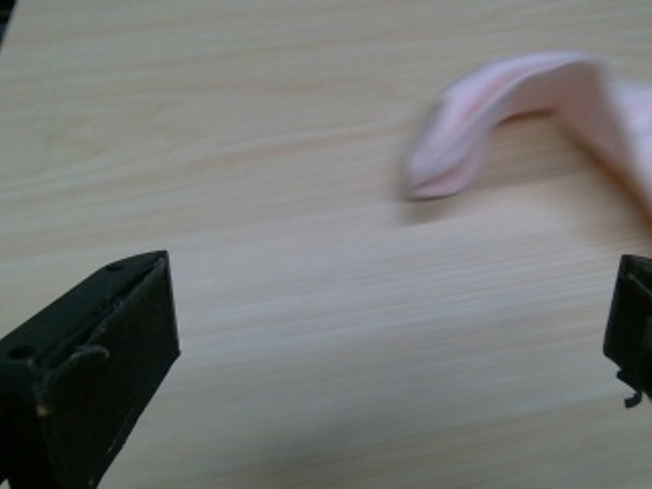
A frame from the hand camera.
The 3D distance between the bent pale pink fabric sock at (620, 143) and the spot at (506, 359) comes to 9.3 cm.
Out of the spot at (100, 343) and the bent pale pink fabric sock at (620, 143), closest to the camera is the spot at (100, 343).
The distance separating the spot at (367, 465) and the spot at (100, 343) is roughly 9.0 cm.
The distance between the lens and the spot at (449, 375) is 13.7 cm.
Between the spot at (39, 115) and the spot at (367, 465), the lens is nearest to the spot at (367, 465).
